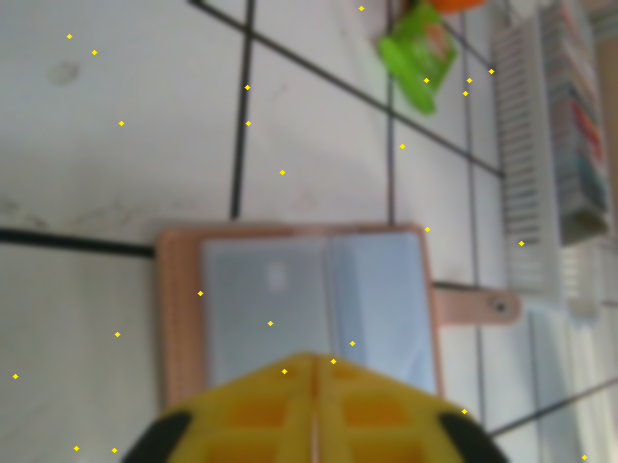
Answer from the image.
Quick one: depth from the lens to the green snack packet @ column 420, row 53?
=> 22.8 centimetres
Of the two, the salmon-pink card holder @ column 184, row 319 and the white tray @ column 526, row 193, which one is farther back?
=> The white tray
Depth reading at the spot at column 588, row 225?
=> 29.0 centimetres
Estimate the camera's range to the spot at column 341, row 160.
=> 19.4 centimetres
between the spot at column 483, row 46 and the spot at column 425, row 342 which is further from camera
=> The spot at column 483, row 46
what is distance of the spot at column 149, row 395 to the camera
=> 12.0 centimetres
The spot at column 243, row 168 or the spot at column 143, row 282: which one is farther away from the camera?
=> The spot at column 243, row 168
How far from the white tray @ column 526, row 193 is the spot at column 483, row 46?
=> 13.8 centimetres
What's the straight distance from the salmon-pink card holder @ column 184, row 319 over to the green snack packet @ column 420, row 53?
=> 20.3 centimetres
